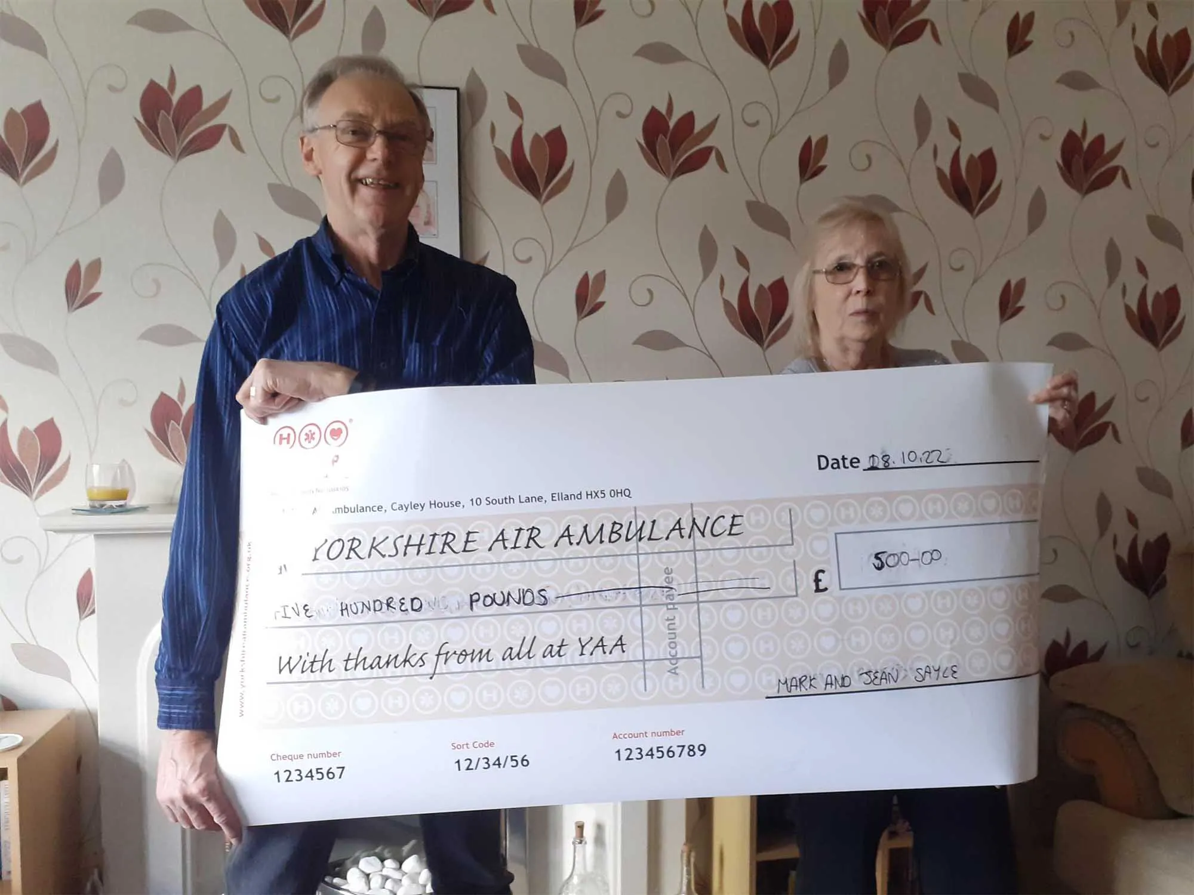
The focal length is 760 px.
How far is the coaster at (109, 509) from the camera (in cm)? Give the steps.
Endpoints: (70, 511), (148, 509)
True size ~ 14.7 cm
Apparent size = sqrt((148 - 70)**2 + (511 - 509)**2) = 78 px
Depth = focal length * true size / apparent size = 760 * 14.7 / 78 = 143.2 cm
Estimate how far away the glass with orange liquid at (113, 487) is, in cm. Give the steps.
Endpoints: (110, 462), (110, 509)
True size ~ 9.0 cm
Apparent size = 509 - 462 = 47 px
Depth = focal length * true size / apparent size = 760 * 9.0 / 47 = 145.5 cm
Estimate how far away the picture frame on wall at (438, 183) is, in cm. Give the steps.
Endpoints: (435, 86), (435, 247)
True size ~ 33.3 cm
Apparent size = 247 - 86 = 161 px
Depth = focal length * true size / apparent size = 760 * 33.3 / 161 = 157.2 cm
